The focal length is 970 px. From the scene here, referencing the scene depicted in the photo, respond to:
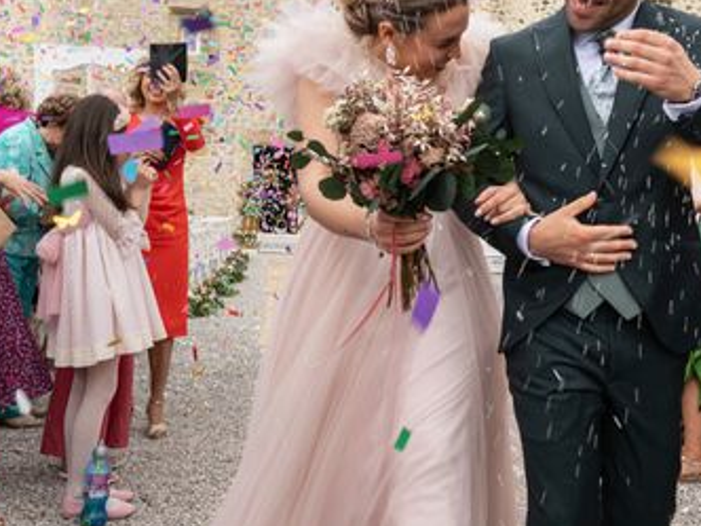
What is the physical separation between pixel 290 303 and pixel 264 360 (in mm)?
207

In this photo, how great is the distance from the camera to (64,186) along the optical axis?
4840 millimetres

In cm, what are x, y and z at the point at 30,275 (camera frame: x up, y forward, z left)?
(-8, 680, 219)

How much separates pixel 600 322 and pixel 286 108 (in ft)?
4.23

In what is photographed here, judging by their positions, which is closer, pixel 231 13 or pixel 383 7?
pixel 383 7

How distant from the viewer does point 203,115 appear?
6259 mm

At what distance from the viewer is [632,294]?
2.46 m

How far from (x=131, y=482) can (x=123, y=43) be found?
2030 centimetres

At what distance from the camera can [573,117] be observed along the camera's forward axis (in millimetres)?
2542

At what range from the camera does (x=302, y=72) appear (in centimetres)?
304

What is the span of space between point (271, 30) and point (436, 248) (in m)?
0.98

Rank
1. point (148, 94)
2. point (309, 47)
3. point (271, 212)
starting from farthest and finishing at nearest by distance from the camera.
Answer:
point (271, 212) > point (148, 94) > point (309, 47)

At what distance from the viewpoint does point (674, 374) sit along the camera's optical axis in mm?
2560

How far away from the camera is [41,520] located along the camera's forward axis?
475cm

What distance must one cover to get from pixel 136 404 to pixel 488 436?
4574 millimetres

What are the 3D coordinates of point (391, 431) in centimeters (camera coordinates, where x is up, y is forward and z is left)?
(-51, 294, -13)

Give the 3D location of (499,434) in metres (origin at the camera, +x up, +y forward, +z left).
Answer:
(-0.56, 3.14, -0.49)

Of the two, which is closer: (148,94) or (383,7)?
(383,7)

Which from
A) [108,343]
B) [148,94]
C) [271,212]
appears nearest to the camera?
[108,343]

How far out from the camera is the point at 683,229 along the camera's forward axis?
8.36ft

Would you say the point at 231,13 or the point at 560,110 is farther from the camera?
the point at 231,13

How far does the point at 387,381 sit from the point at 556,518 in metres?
0.71

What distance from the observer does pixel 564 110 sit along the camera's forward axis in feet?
8.37
